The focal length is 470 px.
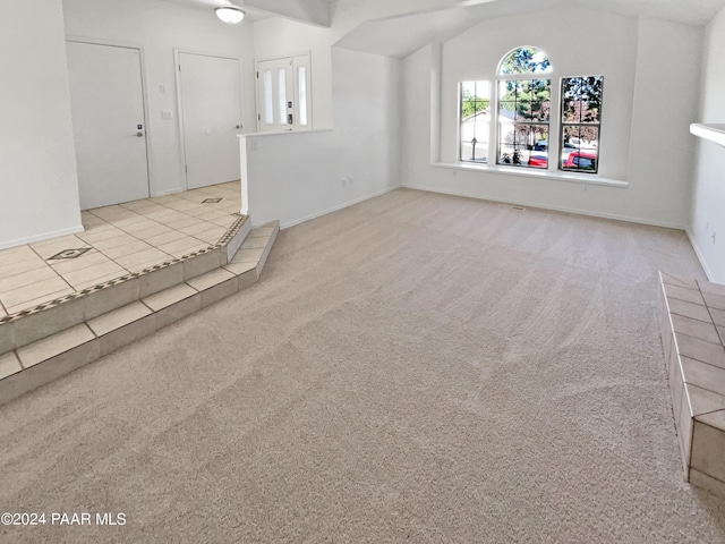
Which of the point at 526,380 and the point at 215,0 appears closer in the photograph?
the point at 526,380

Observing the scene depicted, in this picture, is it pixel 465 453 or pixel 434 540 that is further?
pixel 465 453

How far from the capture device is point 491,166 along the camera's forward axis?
7797 millimetres

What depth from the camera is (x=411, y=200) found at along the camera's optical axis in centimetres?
763

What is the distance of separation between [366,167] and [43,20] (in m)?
4.51

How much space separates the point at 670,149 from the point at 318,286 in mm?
4699

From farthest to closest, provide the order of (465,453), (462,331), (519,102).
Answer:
(519,102) > (462,331) > (465,453)

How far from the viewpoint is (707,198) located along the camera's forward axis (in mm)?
4539

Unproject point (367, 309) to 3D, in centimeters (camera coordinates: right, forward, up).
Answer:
(4, 363, -29)

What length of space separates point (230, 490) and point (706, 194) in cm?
499

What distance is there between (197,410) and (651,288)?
3672mm

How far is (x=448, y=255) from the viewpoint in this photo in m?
4.90

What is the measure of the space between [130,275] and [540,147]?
623 centimetres

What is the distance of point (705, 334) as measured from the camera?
8.44 feet

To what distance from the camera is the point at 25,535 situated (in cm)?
171

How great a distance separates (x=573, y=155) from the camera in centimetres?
698

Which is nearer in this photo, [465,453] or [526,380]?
[465,453]

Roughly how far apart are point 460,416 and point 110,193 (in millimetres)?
5392

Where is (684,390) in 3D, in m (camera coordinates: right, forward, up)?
(1.44, 2.12, -0.53)

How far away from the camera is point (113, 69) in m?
5.75

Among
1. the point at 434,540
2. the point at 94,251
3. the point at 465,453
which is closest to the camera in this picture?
the point at 434,540

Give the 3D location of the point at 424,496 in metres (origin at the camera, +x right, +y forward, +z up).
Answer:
(0.24, 1.88, -0.89)

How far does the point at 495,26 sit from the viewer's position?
283 inches
